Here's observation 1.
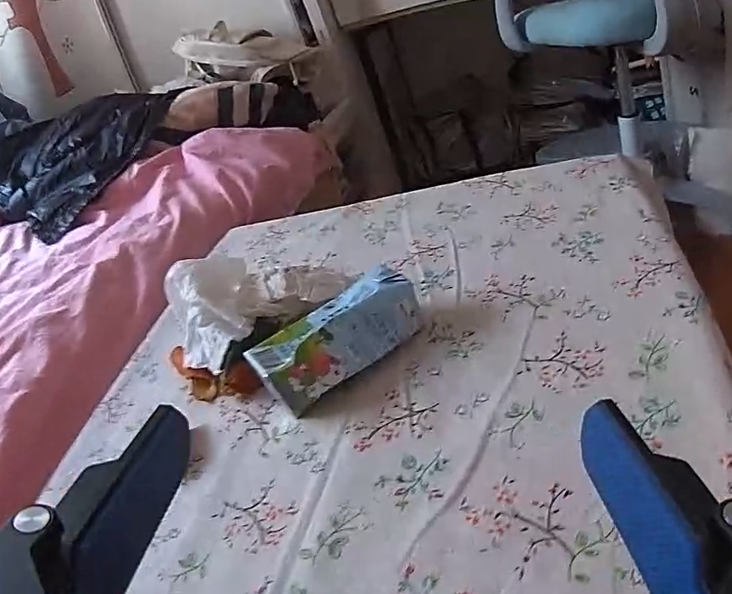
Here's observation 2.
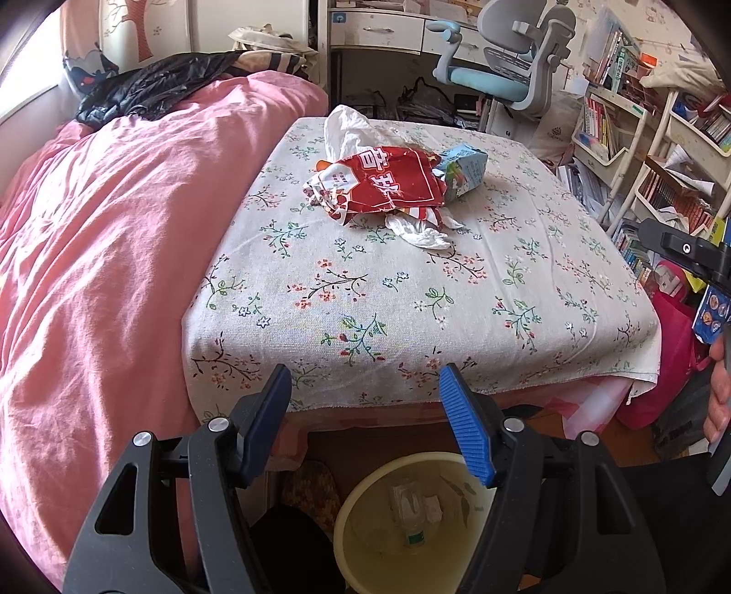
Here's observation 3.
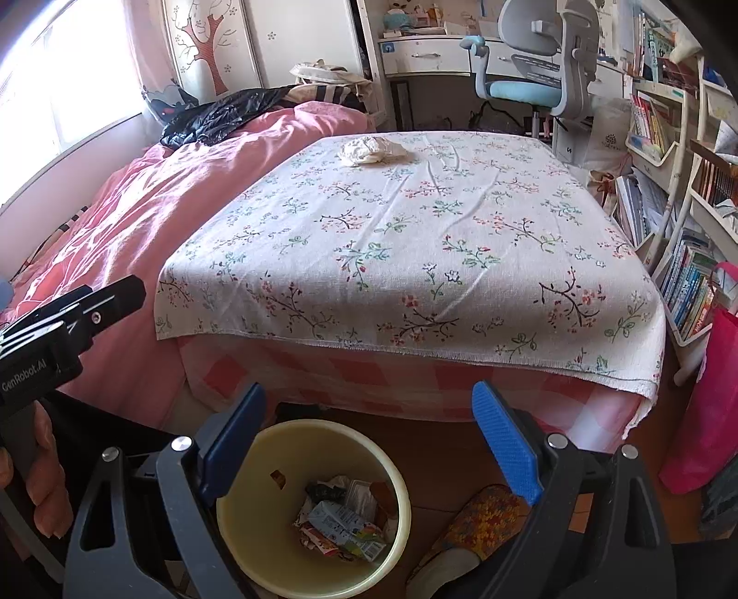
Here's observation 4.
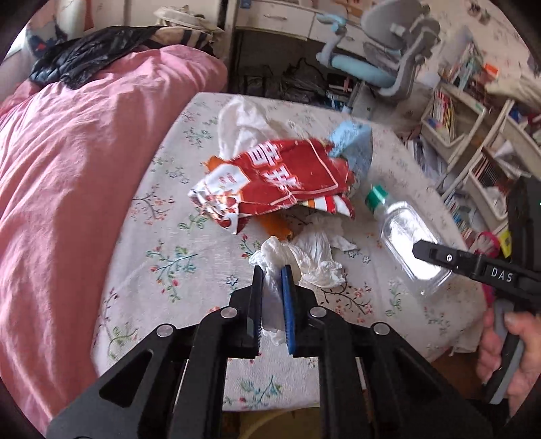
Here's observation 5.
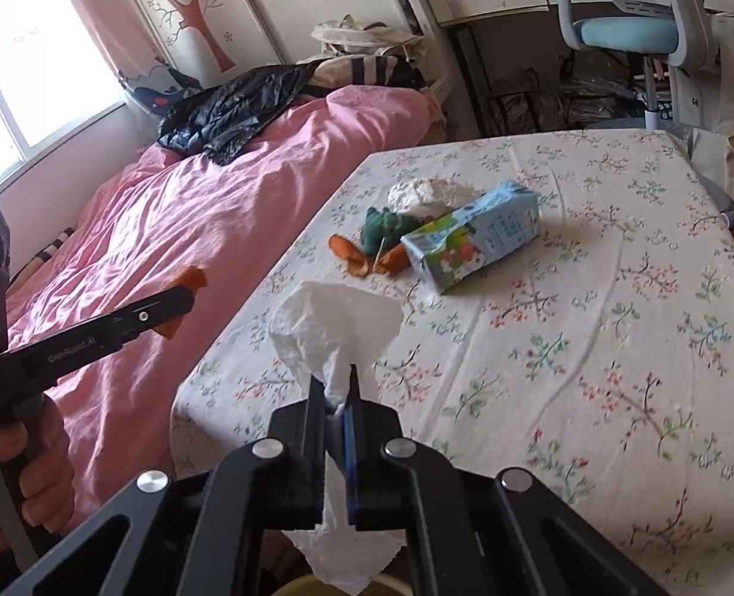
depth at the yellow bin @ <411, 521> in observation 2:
0.38 m
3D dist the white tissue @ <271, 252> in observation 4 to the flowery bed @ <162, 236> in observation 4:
0.11 m
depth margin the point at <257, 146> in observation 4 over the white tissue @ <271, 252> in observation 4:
0.05 m
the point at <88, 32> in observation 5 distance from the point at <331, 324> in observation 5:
1.73 m
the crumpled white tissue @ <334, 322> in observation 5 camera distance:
0.13 m
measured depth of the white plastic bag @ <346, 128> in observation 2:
0.29 m
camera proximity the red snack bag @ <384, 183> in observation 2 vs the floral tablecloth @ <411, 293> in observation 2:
the floral tablecloth
